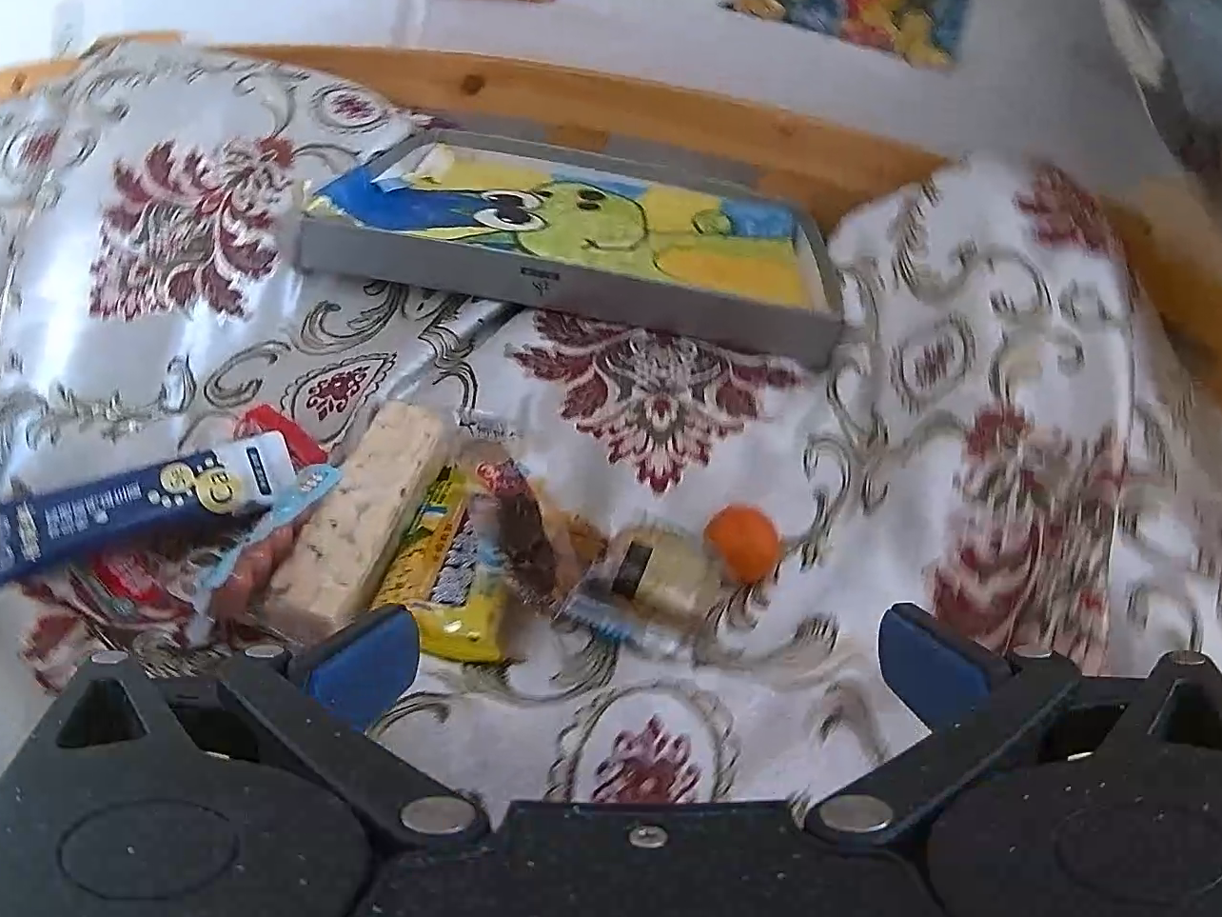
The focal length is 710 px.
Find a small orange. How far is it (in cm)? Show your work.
Position in the image: (738, 531)
Edges: (723, 509), (770, 572)
Apparent size = √((770 − 723)² + (572 − 509)²) = 79 px
Real size ≈ 3.7 cm
Distance from the camera = focal length × real size ÷ apparent size = 710 × 3.7 ÷ 79 = 33.3 cm
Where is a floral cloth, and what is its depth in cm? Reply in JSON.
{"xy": [1002, 454], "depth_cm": 32.4}
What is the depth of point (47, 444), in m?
0.28
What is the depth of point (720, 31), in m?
0.61
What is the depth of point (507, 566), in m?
0.28
